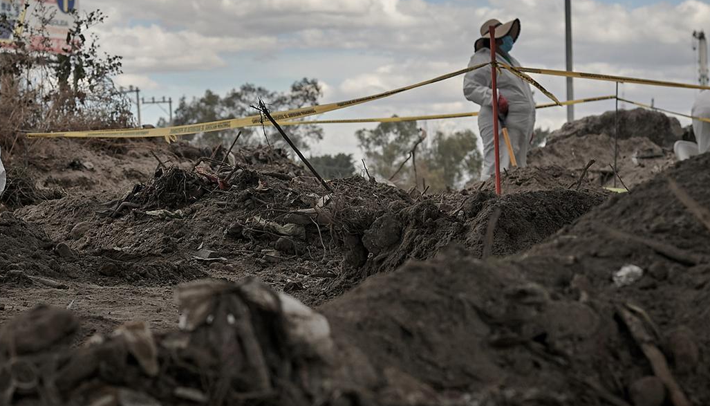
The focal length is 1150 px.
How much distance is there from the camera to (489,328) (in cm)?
373

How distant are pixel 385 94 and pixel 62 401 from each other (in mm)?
7346

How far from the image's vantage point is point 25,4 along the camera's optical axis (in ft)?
65.0

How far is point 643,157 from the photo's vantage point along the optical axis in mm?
21602

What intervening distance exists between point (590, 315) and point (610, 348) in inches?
5.7

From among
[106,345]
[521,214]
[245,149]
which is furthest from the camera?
[245,149]

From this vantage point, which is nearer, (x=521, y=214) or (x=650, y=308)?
(x=650, y=308)

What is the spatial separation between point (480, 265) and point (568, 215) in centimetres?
401

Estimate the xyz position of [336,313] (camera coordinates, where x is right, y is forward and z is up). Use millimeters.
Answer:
(-60, 3647, -352)

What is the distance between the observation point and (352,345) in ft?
11.1

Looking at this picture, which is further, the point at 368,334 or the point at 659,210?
the point at 659,210

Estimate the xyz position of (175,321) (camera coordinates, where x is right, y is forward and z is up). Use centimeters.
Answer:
(-106, 671, -70)

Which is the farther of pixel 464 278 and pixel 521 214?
pixel 521 214

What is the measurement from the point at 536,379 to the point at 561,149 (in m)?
18.8

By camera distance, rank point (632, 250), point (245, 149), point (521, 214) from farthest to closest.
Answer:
1. point (245, 149)
2. point (521, 214)
3. point (632, 250)

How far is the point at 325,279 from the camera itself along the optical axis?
9036 mm

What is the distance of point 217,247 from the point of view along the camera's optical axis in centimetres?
1082

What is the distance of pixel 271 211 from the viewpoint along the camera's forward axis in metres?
11.6

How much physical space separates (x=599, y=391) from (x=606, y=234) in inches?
47.4

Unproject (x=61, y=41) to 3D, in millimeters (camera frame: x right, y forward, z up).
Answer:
(-6338, 24585, 3476)

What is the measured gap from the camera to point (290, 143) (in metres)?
9.56

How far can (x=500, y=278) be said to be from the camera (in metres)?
4.04

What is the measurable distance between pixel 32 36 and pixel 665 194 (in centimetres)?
1640
